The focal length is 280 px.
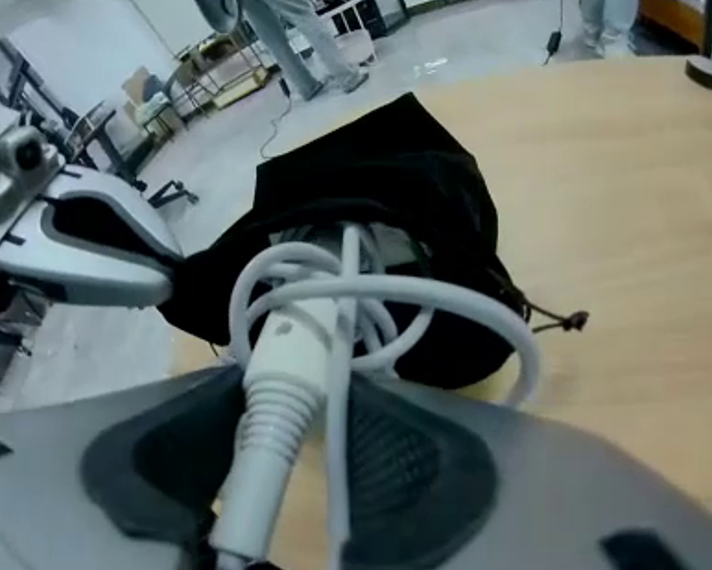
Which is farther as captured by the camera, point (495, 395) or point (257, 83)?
point (257, 83)

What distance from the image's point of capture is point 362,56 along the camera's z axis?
153.2 cm

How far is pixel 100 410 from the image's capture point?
0.06 m

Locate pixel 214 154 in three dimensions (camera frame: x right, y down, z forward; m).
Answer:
(-1.033, -0.967, 1.737)

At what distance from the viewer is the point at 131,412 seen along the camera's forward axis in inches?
2.41

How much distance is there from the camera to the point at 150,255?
13.2 centimetres

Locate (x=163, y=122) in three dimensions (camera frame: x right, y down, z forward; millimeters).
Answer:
(-2355, -1993, 2542)

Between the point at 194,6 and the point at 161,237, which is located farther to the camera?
the point at 194,6

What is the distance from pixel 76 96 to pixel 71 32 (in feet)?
3.44

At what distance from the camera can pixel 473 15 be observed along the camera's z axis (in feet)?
4.78

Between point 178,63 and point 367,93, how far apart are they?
2722mm

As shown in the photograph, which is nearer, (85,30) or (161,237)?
(161,237)

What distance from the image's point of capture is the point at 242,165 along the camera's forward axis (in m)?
1.46

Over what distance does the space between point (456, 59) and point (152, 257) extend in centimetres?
171.4

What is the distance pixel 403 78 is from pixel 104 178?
1614mm

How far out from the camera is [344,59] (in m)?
1.38

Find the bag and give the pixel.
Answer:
(366, 172)

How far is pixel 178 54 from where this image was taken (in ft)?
6.84
